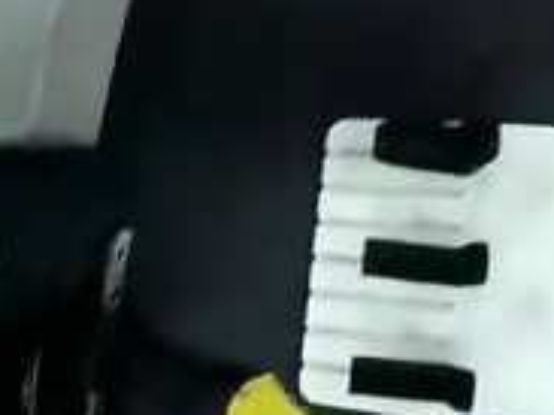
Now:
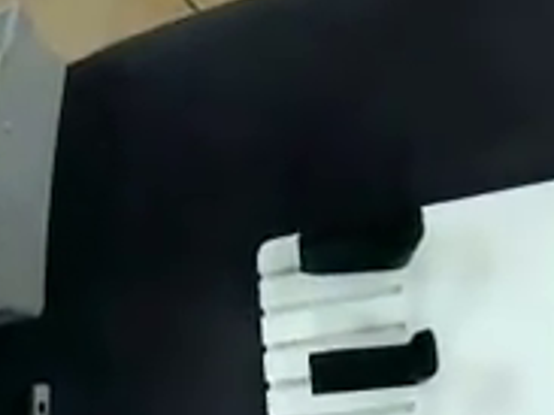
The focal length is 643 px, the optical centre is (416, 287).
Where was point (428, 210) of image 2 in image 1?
[505, 129]
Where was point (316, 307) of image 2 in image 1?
[377, 194]
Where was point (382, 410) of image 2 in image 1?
[422, 304]
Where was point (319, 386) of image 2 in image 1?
[368, 269]
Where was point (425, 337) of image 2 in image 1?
[478, 248]
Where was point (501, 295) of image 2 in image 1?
out of view
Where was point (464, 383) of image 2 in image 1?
[504, 296]
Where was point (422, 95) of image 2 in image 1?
[519, 18]
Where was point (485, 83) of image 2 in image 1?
out of view
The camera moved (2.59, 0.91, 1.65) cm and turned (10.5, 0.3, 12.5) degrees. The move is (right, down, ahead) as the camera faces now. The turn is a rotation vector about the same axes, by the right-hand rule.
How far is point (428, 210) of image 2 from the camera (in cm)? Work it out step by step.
Match in image 1: (505, 129)
Lens distortion: small
Without the rotation = (505, 129) rotated by (-10.5, -0.3, -12.5) degrees = (476, 235)
Parallax in x = 476 - 428 = 48 px
Pixels from centre = 476 - 416 = 60 px
Depth = (focal length * move right - pixels from centre * move ahead) / parallax = (643 * 2.59 - 60 * 1.65) / 48 = (1665.37 - 99) / 48 = 1566.37 / 48 = 32.6 cm
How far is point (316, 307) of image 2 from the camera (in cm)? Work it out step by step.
Match in image 1: (377, 194)
Lens distortion: small
Without the rotation = (377, 194) rotated by (-10.5, -0.3, -12.5) degrees = (368, 322)
Parallax in x = 368 - 316 = 52 px
Pixels from centre = 368 - 416 = -48 px
Depth = (focal length * move right - pixels from centre * move ahead) / parallax = (643 * 2.59 - (-48) * 1.65) / 52 = (1665.37 - (-79.2)) / 52 = 1744.57 / 52 = 33.5 cm
